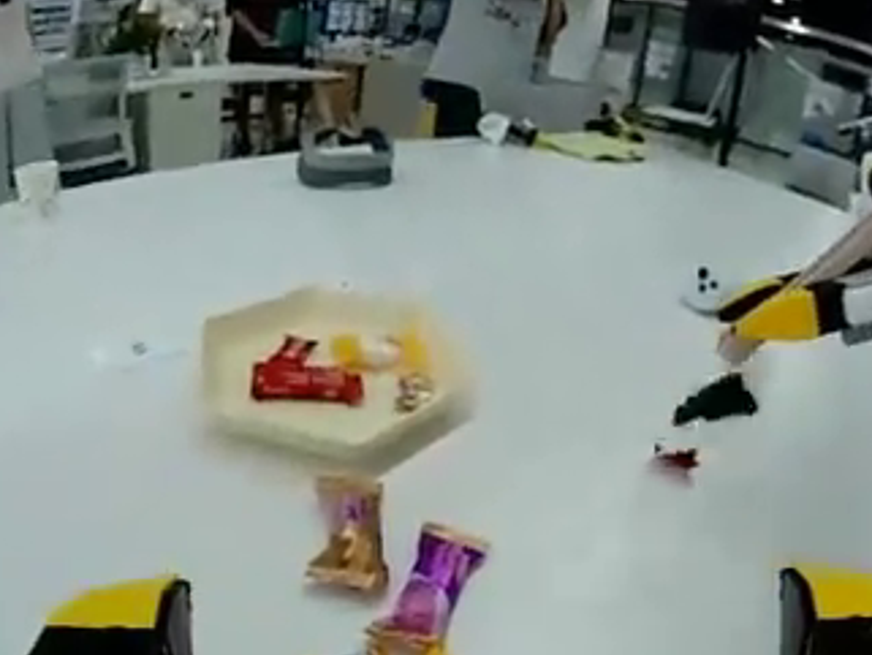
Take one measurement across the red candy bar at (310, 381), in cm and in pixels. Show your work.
Real size ≈ 8.2 cm
Endpoints: (253, 379), (362, 383)
Size in pixels = sqrt((362 - 253)^2 + (383 - 379)^2) = 109 px
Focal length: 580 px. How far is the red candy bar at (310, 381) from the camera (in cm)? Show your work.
Distance from the camera = focal length * real size / size in pixels = 580 * 8.2 / 109 = 43.6 cm
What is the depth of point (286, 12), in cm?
333.3
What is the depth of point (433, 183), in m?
1.008
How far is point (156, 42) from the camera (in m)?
2.530
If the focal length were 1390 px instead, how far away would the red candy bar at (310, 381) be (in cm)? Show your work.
Distance from the camera = focal length * real size / size in pixels = 1390 * 8.2 / 109 = 104.6 cm
